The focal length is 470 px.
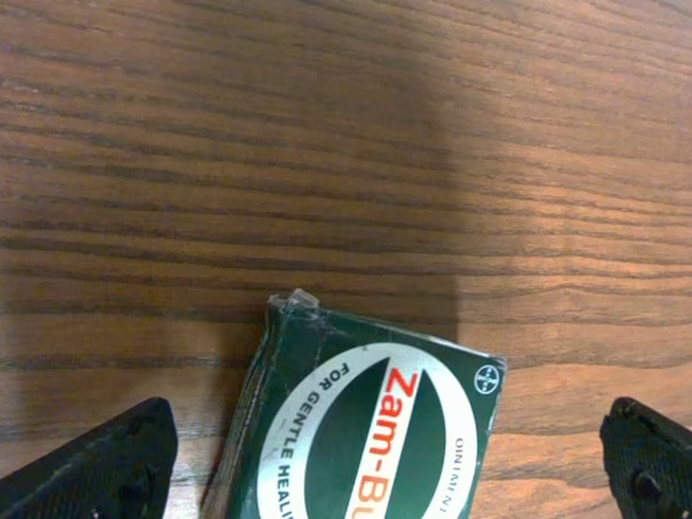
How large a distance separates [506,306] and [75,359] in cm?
12.0

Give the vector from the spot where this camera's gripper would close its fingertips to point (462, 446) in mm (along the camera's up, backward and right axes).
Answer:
(-10, -14, 20)

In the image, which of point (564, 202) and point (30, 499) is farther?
point (564, 202)

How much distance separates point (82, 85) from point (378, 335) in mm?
88

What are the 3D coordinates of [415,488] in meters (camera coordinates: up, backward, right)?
(-0.052, -0.105, 0.016)

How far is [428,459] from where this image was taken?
0.106m

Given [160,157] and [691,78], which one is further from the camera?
[691,78]

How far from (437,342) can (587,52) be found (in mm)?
129

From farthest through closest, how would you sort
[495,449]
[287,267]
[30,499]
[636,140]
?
[636,140] > [495,449] > [287,267] > [30,499]

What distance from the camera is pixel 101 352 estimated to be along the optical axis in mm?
111

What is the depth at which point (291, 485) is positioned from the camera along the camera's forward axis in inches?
3.69

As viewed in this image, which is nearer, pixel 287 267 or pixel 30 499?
pixel 30 499

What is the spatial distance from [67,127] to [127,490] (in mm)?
78

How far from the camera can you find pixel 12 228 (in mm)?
106

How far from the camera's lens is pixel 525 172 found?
153 millimetres

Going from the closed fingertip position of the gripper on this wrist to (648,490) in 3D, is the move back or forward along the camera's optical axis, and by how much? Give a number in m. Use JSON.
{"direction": "back", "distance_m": 0.021}

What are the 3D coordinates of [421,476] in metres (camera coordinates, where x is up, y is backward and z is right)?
(-0.050, -0.105, 0.017)

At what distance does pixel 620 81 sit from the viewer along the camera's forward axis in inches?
6.69

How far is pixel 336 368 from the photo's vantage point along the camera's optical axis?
9.9cm

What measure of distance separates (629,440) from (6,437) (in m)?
0.125

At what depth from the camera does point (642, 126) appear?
0.569 ft

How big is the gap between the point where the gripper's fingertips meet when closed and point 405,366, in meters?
0.015

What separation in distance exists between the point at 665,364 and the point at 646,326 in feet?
0.062

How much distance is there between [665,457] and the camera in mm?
69

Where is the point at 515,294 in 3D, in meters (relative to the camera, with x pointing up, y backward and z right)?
(-0.012, -0.150, 0.056)

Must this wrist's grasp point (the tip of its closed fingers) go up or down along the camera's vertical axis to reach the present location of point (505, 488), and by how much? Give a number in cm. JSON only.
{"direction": "down", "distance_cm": 4.0}

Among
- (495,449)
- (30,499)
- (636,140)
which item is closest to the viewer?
(30,499)
